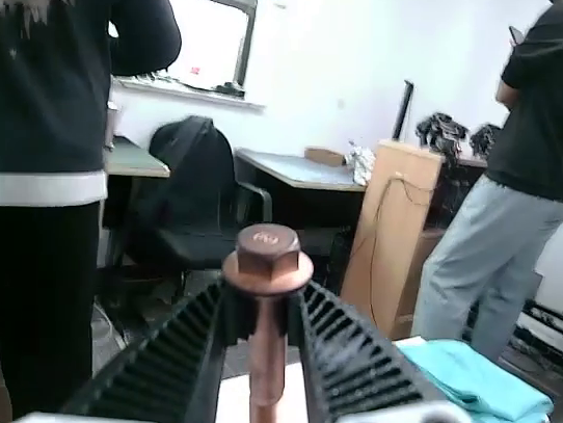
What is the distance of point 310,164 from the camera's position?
8.771 ft

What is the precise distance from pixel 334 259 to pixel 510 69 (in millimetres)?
1634

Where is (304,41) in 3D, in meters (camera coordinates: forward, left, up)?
(2.625, -0.132, 0.959)

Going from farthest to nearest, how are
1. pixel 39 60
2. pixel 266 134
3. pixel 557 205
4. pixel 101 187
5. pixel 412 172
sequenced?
pixel 266 134
pixel 412 172
pixel 557 205
pixel 101 187
pixel 39 60

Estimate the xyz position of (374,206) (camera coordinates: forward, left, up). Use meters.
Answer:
(2.306, -0.460, 0.026)

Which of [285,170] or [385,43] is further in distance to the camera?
[385,43]

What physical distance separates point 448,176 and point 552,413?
1.200m

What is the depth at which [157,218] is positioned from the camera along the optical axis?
2.080m

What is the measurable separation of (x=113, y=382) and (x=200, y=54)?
2.484 meters

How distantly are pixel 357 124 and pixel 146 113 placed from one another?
4.469 ft

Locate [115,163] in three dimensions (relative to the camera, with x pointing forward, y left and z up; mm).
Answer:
(1676, 589, 170)

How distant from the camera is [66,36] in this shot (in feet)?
2.606

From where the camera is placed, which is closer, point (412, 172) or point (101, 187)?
point (101, 187)

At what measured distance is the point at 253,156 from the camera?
253.7 centimetres

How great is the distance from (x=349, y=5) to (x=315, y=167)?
975 millimetres

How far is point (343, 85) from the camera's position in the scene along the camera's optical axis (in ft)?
9.313

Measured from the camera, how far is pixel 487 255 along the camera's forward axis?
1.551 meters

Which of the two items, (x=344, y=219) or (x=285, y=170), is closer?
(x=285, y=170)

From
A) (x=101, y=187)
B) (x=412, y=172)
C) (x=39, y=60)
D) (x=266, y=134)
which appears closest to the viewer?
(x=39, y=60)

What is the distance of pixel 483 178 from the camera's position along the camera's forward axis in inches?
61.53

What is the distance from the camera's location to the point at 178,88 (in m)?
2.262

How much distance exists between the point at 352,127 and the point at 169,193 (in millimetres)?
1367

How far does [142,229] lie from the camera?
2097mm
